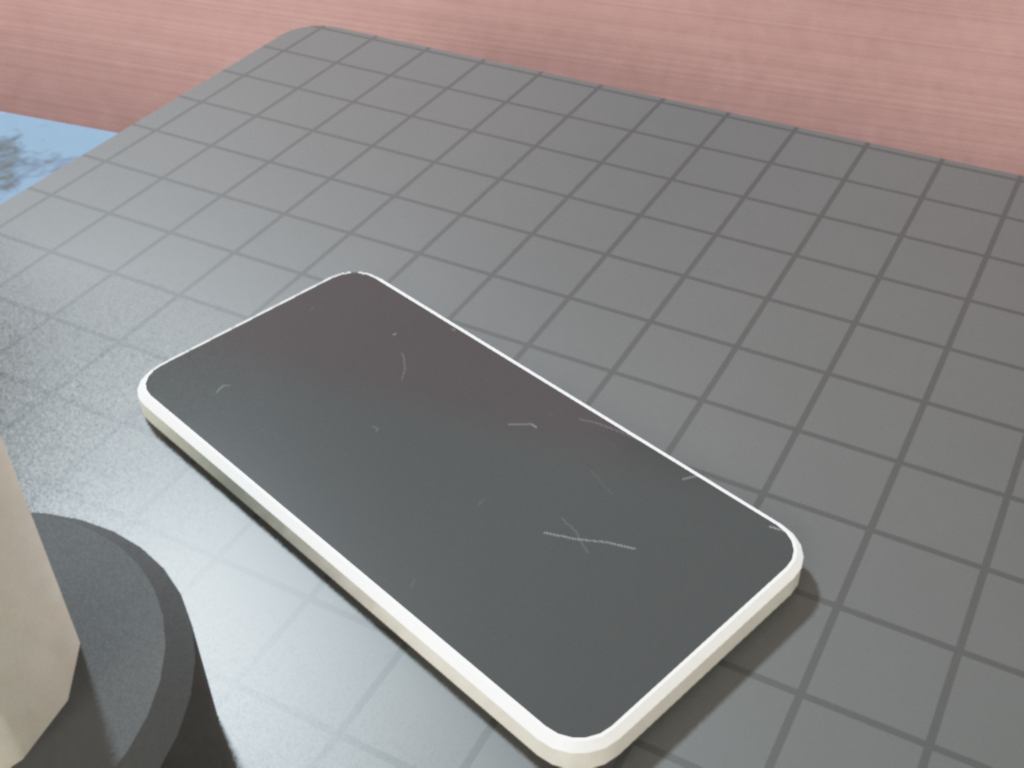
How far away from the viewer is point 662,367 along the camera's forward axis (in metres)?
0.302

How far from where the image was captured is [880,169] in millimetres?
378

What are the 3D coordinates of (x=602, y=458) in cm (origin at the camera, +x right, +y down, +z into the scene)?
(2.0, 1.6, 26.5)

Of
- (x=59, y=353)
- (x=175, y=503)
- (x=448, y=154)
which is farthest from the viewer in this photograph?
(x=448, y=154)

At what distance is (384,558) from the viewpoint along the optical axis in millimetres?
243

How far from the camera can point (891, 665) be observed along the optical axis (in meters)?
0.230

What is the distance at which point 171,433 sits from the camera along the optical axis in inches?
10.99

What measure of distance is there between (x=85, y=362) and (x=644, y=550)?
156 millimetres

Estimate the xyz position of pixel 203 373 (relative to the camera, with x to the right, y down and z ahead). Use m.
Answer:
(-0.075, -0.003, 0.290)

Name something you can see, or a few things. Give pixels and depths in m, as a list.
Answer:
- phone (478, 511): 0.253 m

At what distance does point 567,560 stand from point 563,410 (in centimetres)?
4.6

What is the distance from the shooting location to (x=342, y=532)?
0.815ft

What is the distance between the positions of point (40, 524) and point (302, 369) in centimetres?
8.8

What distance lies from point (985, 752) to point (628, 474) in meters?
0.088

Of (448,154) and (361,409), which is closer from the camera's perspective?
(361,409)

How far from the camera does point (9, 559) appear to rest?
0.165m

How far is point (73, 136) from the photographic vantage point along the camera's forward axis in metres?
0.404

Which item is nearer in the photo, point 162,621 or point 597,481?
point 162,621
